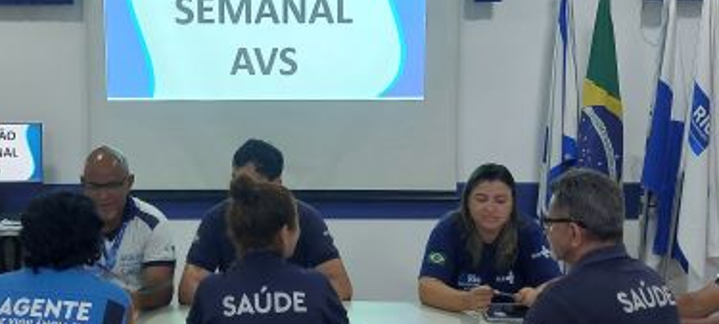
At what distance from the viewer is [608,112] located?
5.38 meters

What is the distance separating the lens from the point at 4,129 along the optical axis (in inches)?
206

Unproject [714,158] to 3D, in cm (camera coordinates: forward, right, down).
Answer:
(515, 163, -2)

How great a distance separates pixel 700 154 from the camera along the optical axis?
514 cm

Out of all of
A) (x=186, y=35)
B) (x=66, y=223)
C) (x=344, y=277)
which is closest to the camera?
(x=66, y=223)

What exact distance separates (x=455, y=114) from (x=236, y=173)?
2.00 metres

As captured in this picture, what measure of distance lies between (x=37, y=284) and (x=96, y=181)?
2.94ft

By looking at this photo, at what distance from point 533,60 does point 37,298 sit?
354cm

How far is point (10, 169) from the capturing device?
5263mm

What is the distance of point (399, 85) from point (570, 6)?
36.1 inches

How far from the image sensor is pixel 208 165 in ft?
17.9

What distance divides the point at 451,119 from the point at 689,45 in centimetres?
127

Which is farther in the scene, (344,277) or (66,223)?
(344,277)

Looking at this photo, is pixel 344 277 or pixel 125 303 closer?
pixel 125 303

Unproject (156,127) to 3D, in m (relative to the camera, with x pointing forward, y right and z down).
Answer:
(5.41, -1.02, -0.17)

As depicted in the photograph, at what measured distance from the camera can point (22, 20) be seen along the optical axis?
538 centimetres

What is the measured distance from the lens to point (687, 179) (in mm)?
5145

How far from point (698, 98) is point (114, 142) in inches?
111

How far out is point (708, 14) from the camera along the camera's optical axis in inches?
205

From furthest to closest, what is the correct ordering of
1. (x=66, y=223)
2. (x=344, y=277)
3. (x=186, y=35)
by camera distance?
(x=186, y=35) > (x=344, y=277) > (x=66, y=223)

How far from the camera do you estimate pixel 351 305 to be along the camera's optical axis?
358 centimetres

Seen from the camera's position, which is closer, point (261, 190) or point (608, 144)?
point (261, 190)

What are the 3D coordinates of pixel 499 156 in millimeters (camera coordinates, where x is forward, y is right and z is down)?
(5638, 711, -30)
